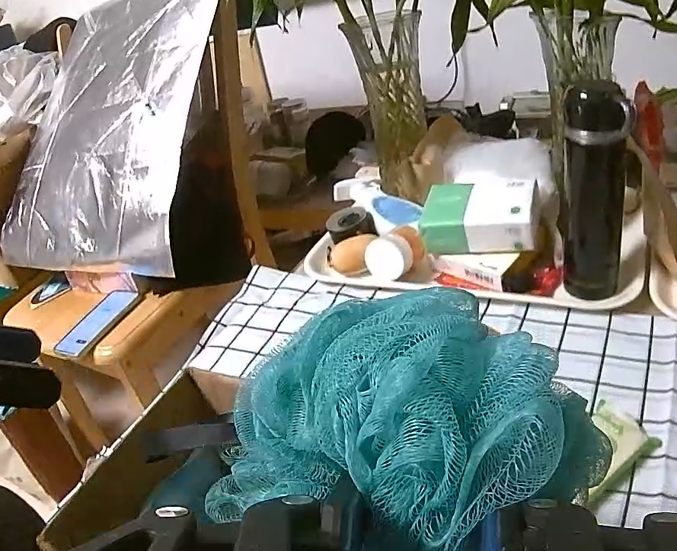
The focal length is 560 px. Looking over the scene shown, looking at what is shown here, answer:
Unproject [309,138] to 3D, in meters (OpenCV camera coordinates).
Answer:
(-0.064, -0.286, 1.174)

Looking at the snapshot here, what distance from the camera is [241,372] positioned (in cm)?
63.5

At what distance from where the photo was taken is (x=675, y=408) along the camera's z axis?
439 millimetres

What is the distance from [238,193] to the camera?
1.01 meters

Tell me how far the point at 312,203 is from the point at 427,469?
107.9cm

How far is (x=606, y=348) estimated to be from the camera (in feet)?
1.73

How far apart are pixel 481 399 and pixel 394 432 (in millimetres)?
19

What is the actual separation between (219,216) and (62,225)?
0.29 metres

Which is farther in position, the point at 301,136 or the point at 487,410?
the point at 301,136

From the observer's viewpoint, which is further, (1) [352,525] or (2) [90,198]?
(2) [90,198]

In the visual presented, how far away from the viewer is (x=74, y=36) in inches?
42.28

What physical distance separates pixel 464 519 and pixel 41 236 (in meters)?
1.03

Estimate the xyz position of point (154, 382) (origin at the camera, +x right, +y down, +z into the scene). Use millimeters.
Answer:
(-294, 161, 862)

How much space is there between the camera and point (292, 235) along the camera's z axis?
131.5 cm

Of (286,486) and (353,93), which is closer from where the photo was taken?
(286,486)

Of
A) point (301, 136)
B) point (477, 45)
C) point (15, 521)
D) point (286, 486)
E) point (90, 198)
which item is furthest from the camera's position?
point (301, 136)

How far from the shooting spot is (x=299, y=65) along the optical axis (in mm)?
1435

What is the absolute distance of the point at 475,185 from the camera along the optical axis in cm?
68.0

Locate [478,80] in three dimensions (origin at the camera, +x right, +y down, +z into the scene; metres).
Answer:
(0.306, -0.452, 1.231)

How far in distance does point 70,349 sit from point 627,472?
754mm

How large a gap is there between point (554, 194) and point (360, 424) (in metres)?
0.62

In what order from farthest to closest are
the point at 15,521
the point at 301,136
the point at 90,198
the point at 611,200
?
the point at 301,136 > the point at 90,198 > the point at 611,200 > the point at 15,521

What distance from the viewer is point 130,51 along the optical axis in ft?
3.04
